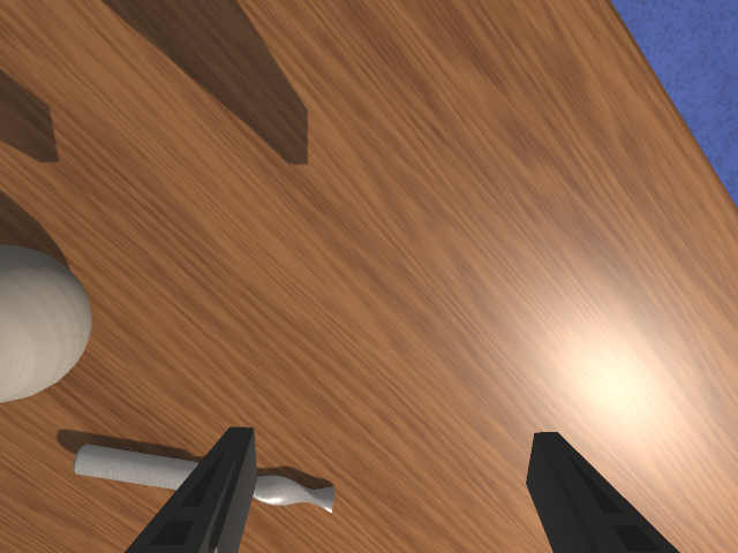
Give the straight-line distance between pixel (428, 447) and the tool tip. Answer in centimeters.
about 9.5cm
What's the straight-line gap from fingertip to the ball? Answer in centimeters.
about 10.2cm
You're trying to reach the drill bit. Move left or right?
left
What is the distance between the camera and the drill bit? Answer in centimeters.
about 19.5cm
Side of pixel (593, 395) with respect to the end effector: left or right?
right
